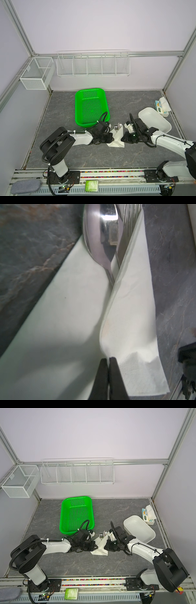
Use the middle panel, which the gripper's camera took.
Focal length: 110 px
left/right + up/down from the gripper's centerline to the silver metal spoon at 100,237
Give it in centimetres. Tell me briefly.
That's 0.3 cm left and 9.0 cm up.
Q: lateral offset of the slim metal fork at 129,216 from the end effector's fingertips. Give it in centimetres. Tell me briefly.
Around 2.4 cm right.
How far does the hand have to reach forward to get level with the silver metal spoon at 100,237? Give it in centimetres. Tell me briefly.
Looks like 3.5 cm.
